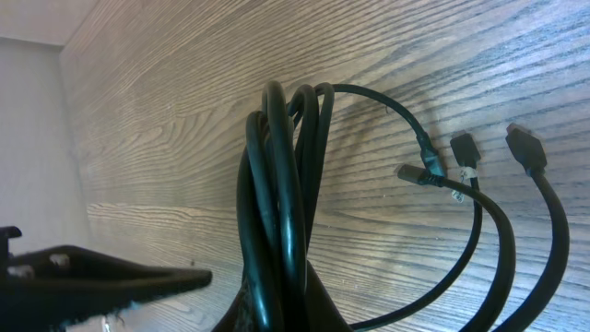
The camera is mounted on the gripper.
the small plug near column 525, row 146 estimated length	1 in
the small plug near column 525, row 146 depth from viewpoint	7 in
